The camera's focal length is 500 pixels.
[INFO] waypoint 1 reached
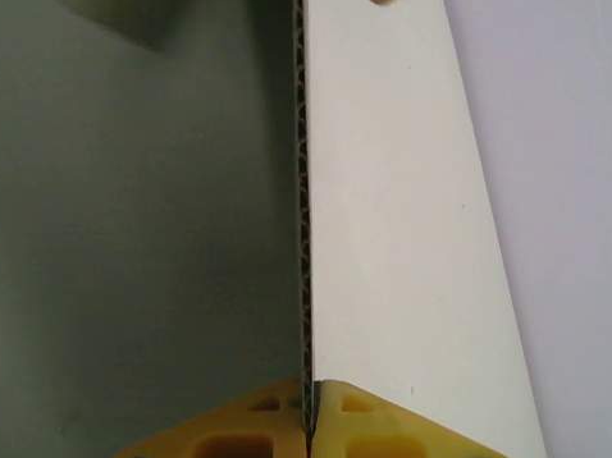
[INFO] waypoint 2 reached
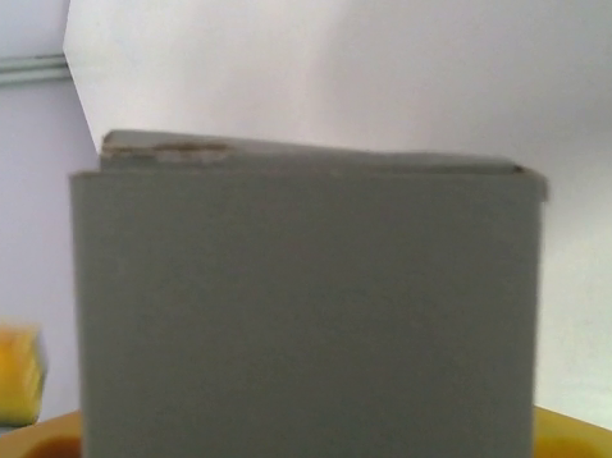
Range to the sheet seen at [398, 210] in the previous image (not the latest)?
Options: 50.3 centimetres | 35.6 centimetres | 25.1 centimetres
35.6 centimetres
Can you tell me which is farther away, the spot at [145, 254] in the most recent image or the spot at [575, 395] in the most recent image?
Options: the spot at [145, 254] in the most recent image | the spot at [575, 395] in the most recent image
the spot at [575, 395] in the most recent image
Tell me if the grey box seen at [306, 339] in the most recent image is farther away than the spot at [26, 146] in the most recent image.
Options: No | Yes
No
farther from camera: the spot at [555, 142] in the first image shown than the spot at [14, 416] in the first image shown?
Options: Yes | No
Yes
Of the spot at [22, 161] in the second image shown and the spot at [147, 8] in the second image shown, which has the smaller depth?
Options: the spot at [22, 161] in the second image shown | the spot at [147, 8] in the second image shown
the spot at [147, 8] in the second image shown
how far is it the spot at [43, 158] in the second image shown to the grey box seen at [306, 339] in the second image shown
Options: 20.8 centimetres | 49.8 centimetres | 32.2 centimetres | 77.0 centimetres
77.0 centimetres
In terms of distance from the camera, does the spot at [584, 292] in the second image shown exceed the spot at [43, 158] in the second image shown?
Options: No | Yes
No
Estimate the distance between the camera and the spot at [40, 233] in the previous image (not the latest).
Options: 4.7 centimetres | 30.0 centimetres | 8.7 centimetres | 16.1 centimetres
16.1 centimetres
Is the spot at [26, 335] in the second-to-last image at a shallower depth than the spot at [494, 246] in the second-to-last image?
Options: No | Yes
Yes
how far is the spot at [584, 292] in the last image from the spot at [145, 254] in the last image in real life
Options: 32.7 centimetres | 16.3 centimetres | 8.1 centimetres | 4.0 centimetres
16.3 centimetres
